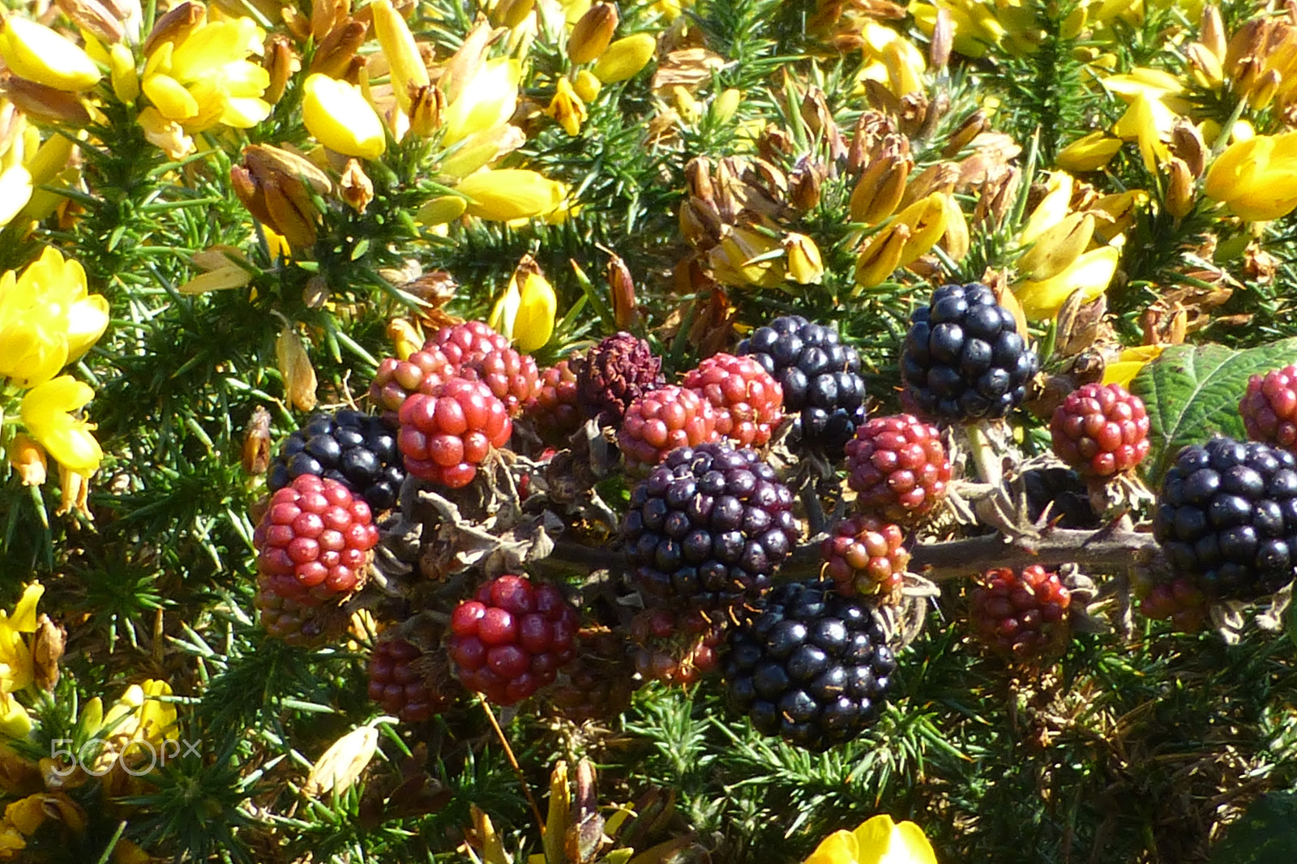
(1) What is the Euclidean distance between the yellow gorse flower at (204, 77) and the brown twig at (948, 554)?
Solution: Approximately 107 millimetres
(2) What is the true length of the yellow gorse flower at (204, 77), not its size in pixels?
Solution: Approximately 19 millimetres
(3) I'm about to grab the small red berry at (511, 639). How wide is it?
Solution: Approximately 14 millimetres
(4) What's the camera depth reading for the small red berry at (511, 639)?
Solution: Approximately 191 millimetres
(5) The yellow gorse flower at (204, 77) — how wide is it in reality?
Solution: Approximately 13 millimetres
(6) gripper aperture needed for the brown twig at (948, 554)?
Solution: Approximately 3 millimetres
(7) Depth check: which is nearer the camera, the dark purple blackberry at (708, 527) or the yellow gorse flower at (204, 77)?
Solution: The dark purple blackberry
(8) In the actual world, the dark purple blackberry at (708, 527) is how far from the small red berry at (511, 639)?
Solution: Approximately 24 millimetres
